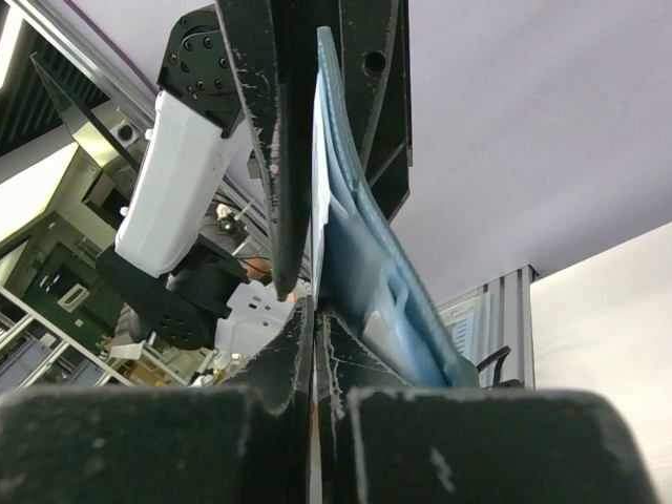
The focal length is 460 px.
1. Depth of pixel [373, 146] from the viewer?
18.6 centimeters, roughly.
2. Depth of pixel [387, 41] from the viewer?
15.8 centimeters, roughly.
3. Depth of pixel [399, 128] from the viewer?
19.1 centimeters, roughly.
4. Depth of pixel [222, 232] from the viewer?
71.9 centimeters, roughly.
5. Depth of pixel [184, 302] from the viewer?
40.9 centimeters, roughly.
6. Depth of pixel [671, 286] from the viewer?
48.7 centimeters, roughly.
